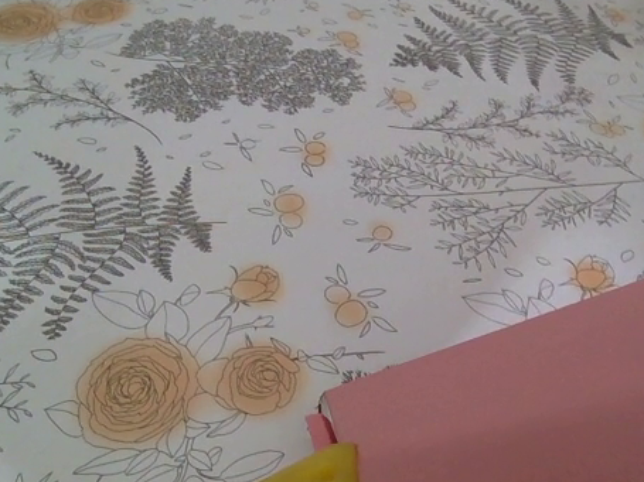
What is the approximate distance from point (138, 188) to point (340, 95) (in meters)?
0.11

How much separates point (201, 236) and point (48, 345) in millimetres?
69

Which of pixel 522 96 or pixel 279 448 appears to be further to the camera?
pixel 522 96

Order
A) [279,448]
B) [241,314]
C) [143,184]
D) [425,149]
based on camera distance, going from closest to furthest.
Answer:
[279,448], [241,314], [143,184], [425,149]

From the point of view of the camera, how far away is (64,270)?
22.0 cm

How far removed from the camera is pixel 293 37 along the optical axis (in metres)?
0.32

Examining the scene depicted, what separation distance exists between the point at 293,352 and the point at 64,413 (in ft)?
0.26

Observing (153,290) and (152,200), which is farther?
(152,200)

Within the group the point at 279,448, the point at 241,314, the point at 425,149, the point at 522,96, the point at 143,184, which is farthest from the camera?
the point at 522,96

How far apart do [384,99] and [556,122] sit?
0.09m

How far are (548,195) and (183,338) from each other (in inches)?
6.86

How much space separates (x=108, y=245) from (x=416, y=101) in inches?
6.63

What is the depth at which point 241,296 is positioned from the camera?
21.5 cm

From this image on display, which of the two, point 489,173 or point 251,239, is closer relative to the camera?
point 251,239

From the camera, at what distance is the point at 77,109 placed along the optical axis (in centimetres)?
27.9

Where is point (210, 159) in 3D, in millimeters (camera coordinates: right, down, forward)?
(-51, -37, 260)

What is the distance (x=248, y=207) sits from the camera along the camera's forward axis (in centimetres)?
24.3

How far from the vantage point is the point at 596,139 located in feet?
0.92

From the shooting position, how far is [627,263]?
0.753ft

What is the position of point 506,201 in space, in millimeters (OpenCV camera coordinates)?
(85, -18, 250)

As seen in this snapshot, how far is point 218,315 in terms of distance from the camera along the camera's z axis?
20.9 centimetres

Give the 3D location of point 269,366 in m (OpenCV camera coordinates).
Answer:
(-0.019, 0.045, 0.196)

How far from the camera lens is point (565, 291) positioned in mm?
219
